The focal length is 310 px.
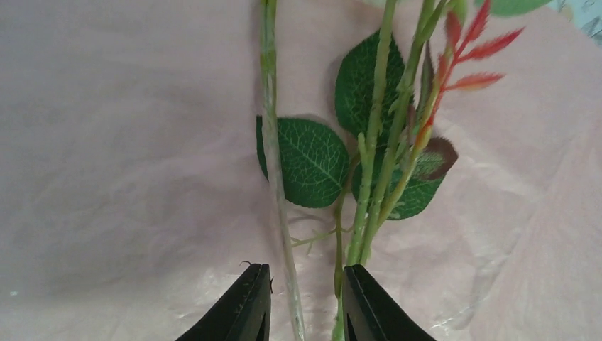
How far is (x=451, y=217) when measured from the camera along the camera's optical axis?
0.143 meters

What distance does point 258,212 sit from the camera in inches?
4.55

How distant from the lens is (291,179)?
11.5 cm

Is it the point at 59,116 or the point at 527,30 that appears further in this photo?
the point at 527,30

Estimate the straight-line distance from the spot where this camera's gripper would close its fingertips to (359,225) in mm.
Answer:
30

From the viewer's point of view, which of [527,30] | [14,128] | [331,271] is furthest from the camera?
[527,30]

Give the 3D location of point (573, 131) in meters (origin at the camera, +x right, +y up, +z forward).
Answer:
(0.152, 0.021, 0.170)

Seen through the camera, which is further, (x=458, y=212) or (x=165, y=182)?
(x=458, y=212)

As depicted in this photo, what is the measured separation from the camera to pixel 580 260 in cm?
17.8

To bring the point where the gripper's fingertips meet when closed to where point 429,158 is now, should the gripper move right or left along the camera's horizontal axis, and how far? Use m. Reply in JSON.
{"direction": "right", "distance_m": 0.049}

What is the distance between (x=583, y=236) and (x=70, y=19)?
26.6 centimetres

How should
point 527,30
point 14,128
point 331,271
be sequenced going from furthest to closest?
point 527,30
point 331,271
point 14,128

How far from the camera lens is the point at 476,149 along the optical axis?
14.7cm

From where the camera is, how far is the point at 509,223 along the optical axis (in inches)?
6.12

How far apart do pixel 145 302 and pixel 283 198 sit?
59 mm

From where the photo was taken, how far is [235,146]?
0.368 ft

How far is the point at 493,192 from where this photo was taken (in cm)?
15.1

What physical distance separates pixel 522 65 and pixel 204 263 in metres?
0.178

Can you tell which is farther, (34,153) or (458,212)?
(458,212)

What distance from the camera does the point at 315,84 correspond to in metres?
0.122

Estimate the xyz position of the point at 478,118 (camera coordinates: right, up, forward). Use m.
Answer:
(0.085, 0.025, 0.147)

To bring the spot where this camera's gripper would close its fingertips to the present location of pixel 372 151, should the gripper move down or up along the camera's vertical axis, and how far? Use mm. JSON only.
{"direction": "up", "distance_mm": 41}

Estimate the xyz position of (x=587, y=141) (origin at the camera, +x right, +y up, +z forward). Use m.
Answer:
(0.164, 0.016, 0.175)

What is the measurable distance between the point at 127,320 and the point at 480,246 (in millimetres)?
154

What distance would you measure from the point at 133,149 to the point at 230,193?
0.035m

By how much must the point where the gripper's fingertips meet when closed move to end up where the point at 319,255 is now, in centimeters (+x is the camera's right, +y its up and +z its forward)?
(0.5, 0.0, 2.8)

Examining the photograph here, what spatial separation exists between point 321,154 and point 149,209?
6.3 cm
